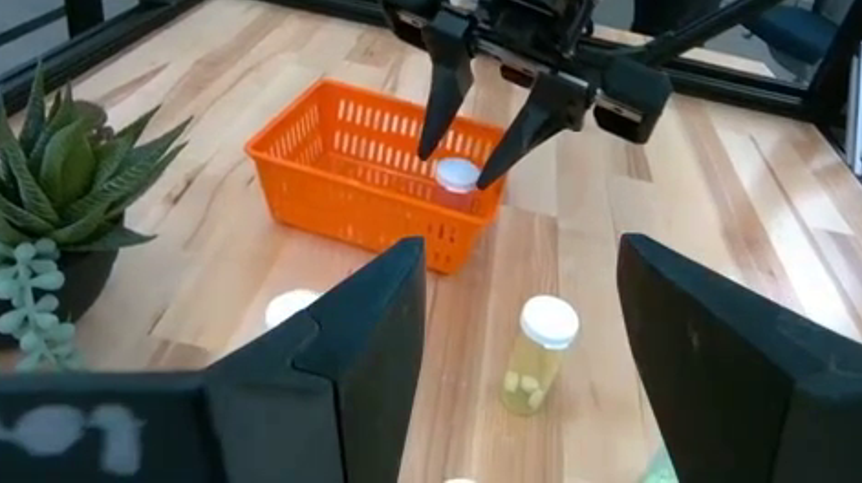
Compared with the potted succulent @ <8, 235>, the jaws are further to the right in the image.
The answer for where the white cap @ <549, 321> is vertically in the image relative to the potted succulent is down.
With the potted succulent as the reference, the white cap @ <549, 321> lies to the right in the picture.
Seen from the camera, the offset of the orange basket @ <354, 191> from the potted succulent @ <8, 235> is 11.7 centimeters right, 1.2 centimeters up and 10.8 centimeters forward.
